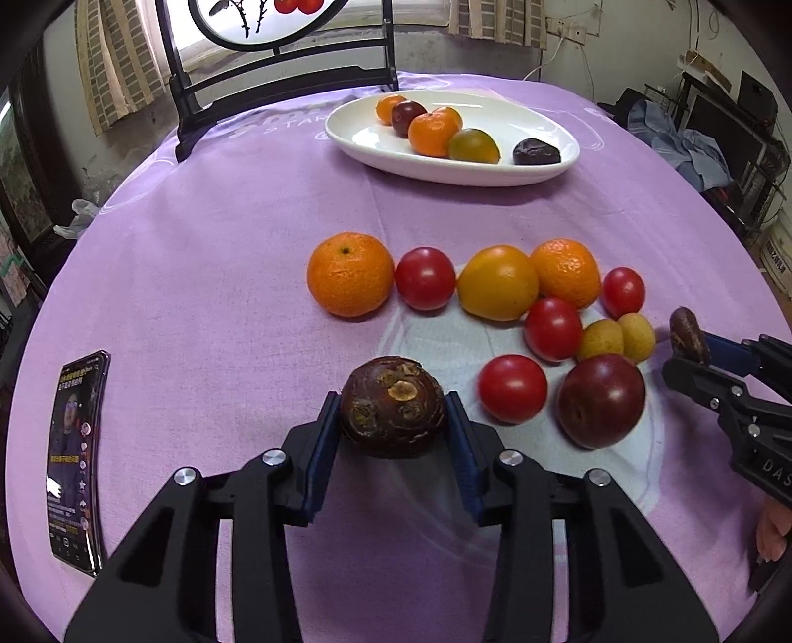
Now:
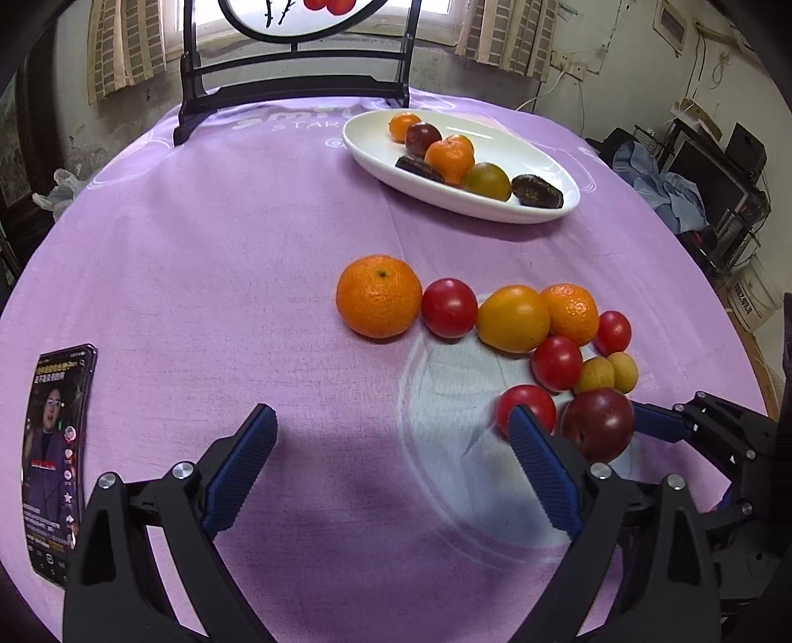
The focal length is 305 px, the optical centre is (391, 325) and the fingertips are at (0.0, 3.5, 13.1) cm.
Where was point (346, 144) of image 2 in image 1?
[325, 133]
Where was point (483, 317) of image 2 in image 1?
[463, 285]
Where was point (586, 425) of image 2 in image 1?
[583, 399]
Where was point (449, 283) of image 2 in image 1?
[424, 252]
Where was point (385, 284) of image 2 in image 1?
[347, 260]
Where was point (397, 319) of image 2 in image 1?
[363, 295]
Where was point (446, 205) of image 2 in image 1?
[432, 177]
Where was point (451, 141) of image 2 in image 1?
[433, 113]
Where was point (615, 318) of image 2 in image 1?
[625, 274]
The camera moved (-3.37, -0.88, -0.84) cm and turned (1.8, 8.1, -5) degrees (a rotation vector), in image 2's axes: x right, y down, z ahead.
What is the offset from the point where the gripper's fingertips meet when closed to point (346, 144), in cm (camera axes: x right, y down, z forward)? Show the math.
In image 1: (325, 133)
Lens distortion: significant, but it mostly cancels in the depth
With the camera's turn undone = (325, 133) rotated by (-1.8, -8.1, 5) degrees = (297, 132)
Disparity in x = 297 - 346 = -49 px
Pixels from centre = 297 - 391 = -94 px
Depth = (focal length · move right - pixels from centre · move ahead) / disparity = (305 · (-3.37) - (-94) · (-0.84)) / (-49) = (-1027.85 - 78.96) / (-49) = -1106.81 / (-49) = 22.6 cm
Right of the camera ≈ -3.8 cm
Down from the camera ≈ -15.5 cm
From the fingertips = (right, down, depth) - fingertips = (-3.8, -15.5, 22.6) - (0.0, 3.5, 13.1) = (-3.8, -19.0, 9.5) cm
Would the fingertips close on that exact spot? no
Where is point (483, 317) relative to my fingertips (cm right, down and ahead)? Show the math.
In image 1: (463, 285)
Lens distortion: small
With the camera's turn undone = (463, 285) rotated by (-1.8, -8.1, 5) degrees = (421, 300)
Disparity in x = 421 - 483 = -62 px
Pixels from centre = 421 - 391 = 30 px
Depth = (focal length · move right - pixels from centre · move ahead) / disparity = (305 · (-3.37) - 30 · (-0.84)) / (-62) = (-1027.85 - (-25.2)) / (-62) = -1002.65 / (-62) = 16.2 cm
Right of the camera ≈ 5.1 cm
Down from the camera ≈ -0.4 cm
From the fingertips = (right, down, depth) - fingertips = (5.1, -0.4, 16.2) - (0.0, 3.5, 13.1) = (5.1, -3.9, 3.1) cm
Would the fingertips close on that exact spot? no
